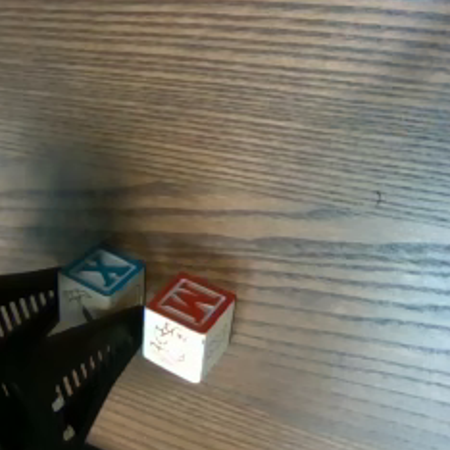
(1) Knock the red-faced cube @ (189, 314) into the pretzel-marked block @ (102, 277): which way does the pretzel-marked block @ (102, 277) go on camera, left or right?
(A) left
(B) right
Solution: A
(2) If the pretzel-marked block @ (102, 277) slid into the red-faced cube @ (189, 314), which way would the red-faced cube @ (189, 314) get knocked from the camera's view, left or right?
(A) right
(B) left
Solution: A
